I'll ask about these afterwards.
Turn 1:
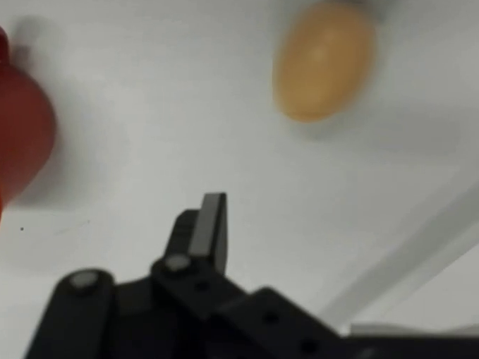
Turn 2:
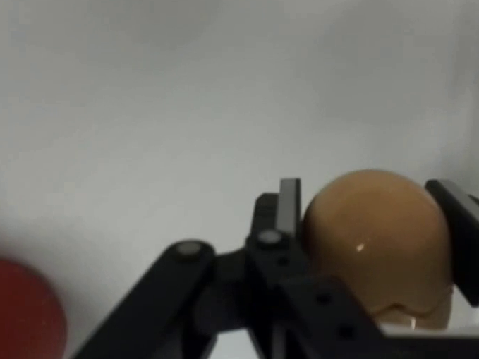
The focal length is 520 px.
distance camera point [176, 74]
9.4in
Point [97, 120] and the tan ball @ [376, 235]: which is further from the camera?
point [97, 120]
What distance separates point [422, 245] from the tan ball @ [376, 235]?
0.5in
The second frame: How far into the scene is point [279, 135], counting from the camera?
9.9in
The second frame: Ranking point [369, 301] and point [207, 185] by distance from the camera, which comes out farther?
point [207, 185]
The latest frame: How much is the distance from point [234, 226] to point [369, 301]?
5.2in
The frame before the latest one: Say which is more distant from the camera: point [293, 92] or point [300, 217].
point [300, 217]
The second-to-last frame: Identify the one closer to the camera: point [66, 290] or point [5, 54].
point [66, 290]
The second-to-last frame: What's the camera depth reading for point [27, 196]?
13.1in
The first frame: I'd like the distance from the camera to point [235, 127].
11.9in
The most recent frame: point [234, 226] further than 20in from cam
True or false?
false
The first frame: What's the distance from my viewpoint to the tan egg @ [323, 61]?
9.5in
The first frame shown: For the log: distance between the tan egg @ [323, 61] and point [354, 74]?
0.7in
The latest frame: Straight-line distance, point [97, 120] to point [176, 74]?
1.7in
